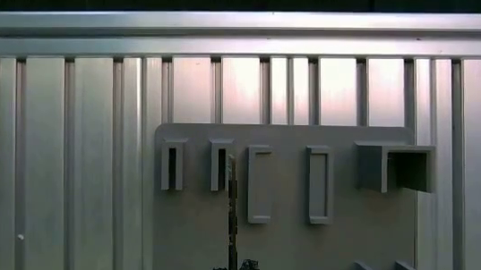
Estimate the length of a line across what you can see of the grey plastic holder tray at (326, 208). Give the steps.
True size ~ 20.7 cm
Opposite edges: (154, 220), (414, 228)
Apparent size = sqrt((414 - 154)**2 + (228 - 220)**2) = 260 px
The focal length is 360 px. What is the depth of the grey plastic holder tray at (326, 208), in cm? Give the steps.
Distance from the camera = focal length * true size / apparent size = 360 * 20.7 / 260 = 28.7 cm
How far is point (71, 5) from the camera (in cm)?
110.2
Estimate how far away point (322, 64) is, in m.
0.288
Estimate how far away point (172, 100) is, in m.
0.287
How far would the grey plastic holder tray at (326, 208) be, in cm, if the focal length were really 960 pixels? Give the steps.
Distance from the camera = focal length * true size / apparent size = 960 * 20.7 / 260 = 76.4 cm
